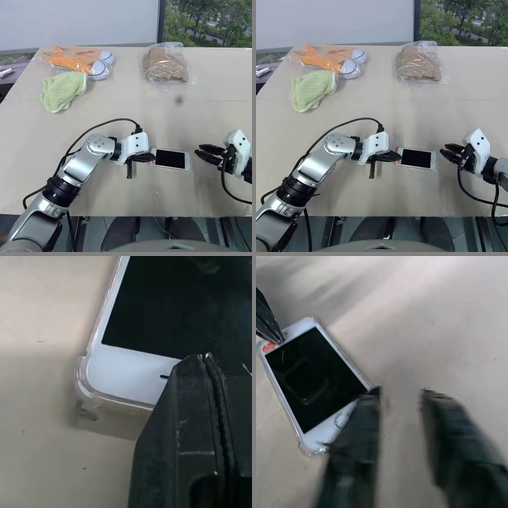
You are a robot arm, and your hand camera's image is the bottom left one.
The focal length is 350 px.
(1) From the camera's point of view, is the point at (91, 428) or the point at (47, 286) farther away?
Solution: the point at (47, 286)
(2) From the camera's point of view, is the point at (94, 313) or the point at (58, 506) farther away?
Solution: the point at (94, 313)
(3) What distance is the point at (65, 385) from the camera at? Roughly is fine. Write numbers in words.
Solution: eleven centimetres
(4) How far is the point at (230, 329) from where the picture was taken? Roughly is fine. Write numbers in words.
Solution: eleven centimetres
(5) In this picture, how far from the camera is the point at (53, 337)? Roughly is fine. Write numbers in words.
Solution: twelve centimetres
